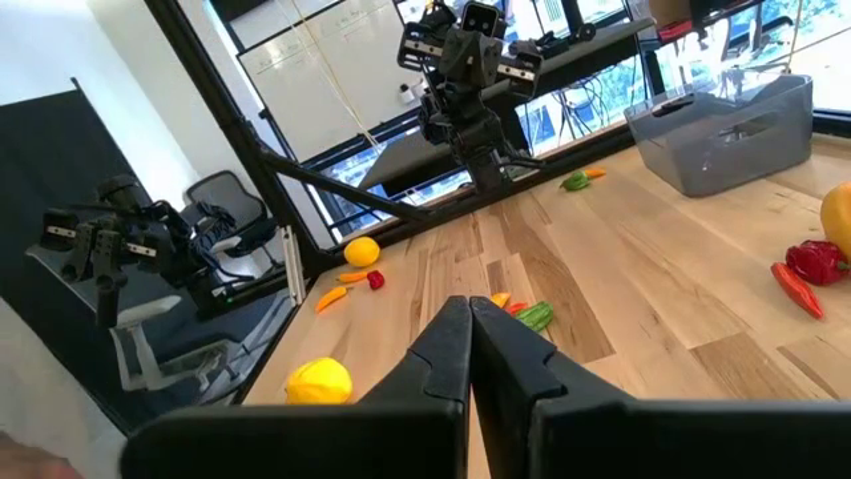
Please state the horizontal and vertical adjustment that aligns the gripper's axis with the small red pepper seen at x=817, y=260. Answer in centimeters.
25.7 to the right / 6.2 down

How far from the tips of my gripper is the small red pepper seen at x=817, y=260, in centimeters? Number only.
32.0

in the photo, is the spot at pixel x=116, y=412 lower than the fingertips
yes

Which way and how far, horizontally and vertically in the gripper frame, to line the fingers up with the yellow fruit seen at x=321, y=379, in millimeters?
114 to the left / 201 down

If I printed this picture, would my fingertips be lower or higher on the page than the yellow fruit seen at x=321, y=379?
higher

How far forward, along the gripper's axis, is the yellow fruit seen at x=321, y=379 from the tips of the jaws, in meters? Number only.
0.229

